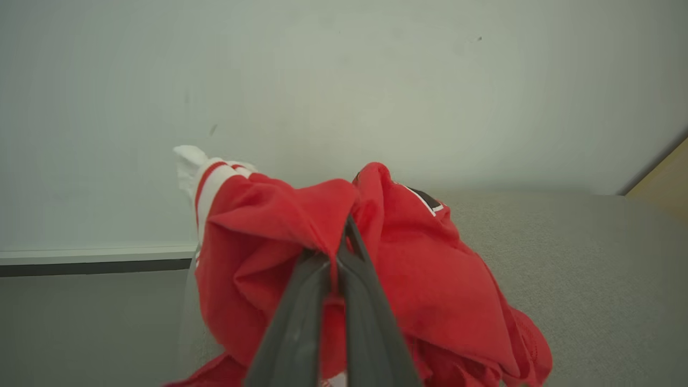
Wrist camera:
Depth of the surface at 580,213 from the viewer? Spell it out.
thirty-eight centimetres
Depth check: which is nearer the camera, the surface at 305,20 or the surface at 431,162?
the surface at 305,20
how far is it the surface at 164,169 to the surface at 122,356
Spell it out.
thirty-two centimetres
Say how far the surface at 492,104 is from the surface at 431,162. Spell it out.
thirteen centimetres
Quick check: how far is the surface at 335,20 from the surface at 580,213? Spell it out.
forty-four centimetres
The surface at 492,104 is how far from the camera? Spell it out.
forty-two centimetres
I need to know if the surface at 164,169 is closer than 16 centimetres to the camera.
no
